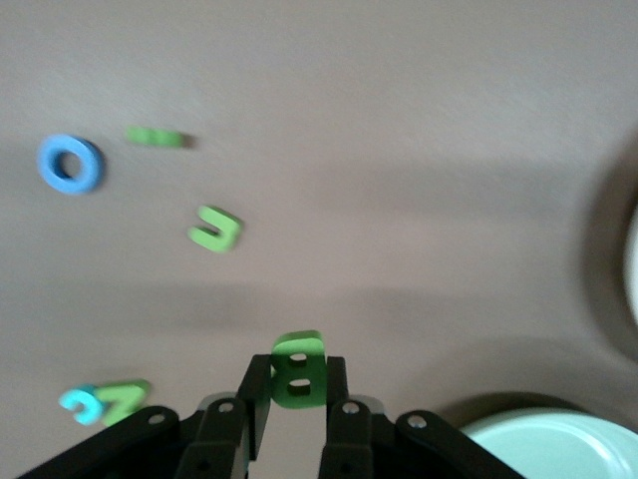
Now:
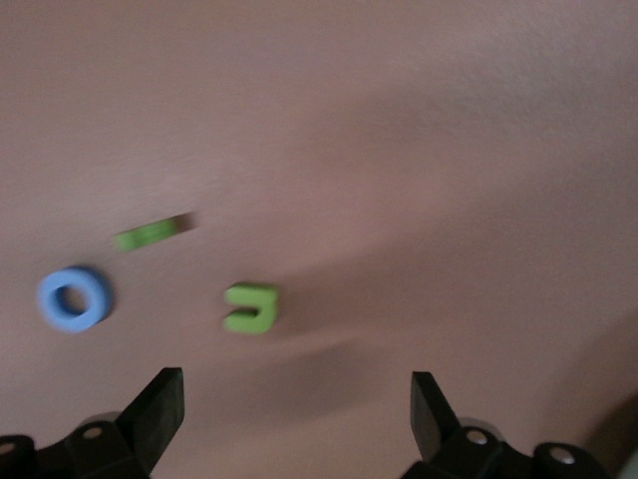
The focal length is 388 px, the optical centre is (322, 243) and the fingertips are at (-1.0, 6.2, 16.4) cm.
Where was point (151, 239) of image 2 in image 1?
[156, 142]
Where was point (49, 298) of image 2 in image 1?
[51, 155]
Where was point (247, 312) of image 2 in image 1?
[211, 232]
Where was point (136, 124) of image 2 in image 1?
[182, 46]
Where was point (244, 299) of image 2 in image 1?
[212, 220]
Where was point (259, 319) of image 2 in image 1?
[219, 241]
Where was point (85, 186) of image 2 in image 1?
[118, 76]
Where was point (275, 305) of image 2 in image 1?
[235, 235]
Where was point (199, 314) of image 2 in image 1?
[172, 218]
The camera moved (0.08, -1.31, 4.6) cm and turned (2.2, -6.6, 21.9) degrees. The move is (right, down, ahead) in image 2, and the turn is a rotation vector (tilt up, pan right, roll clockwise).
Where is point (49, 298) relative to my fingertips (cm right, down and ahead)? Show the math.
In image 1: (51, 155)
Lens distortion: small
Without the rotation = (51, 155) rotated by (-2.2, 6.6, -21.9) degrees = (103, 267)
Parallax in x = 103 - 49 = 54 px
Pixels from centre = 103 - 322 = -219 px
Depth = (focal length * move right - pixels from centre * move ahead) / parallax = (388 * 0.08 - (-219) * 4.6) / 54 = (31.04 - (-1007.4)) / 54 = 1038.44 / 54 = 19.2 cm
Right of the camera ~ -13.7 cm
Down from the camera ~ 2.8 cm
From the fingertips = (right, down, depth) - fingertips = (-13.7, 2.8, 19.2) - (-1.0, 6.2, 16.4) = (-12.7, -3.4, 2.8) cm
Between the fingers? no
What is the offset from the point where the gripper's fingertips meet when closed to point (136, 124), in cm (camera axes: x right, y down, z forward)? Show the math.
In image 1: (182, 46)
Lens distortion: small
Without the rotation = (182, 46) rotated by (-2.2, 6.6, -21.9) degrees = (175, 126)
Parallax in x = 175 - 136 = 39 px
Pixels from centre = 175 - 322 = -147 px
Depth = (focal length * move right - pixels from centre * move ahead) / parallax = (388 * 0.08 - (-147) * 4.6) / 39 = (31.04 - (-676.2)) / 39 = 707.24 / 39 = 18.1 cm
Right of the camera = (x - centre x) * depth / focal length = (136 - 322) * 18.1 / 388 = -8.7 cm
Down from the camera = (y - centre y) * depth / focal length = (124 - 243) * 18.1 / 388 = -5.6 cm
From the fingertips = (right, down, depth) - fingertips = (-8.7, -5.6, 18.1) - (-1.0, 6.2, 16.4) = (-7.7, -11.8, 1.7) cm
Between the fingers? no
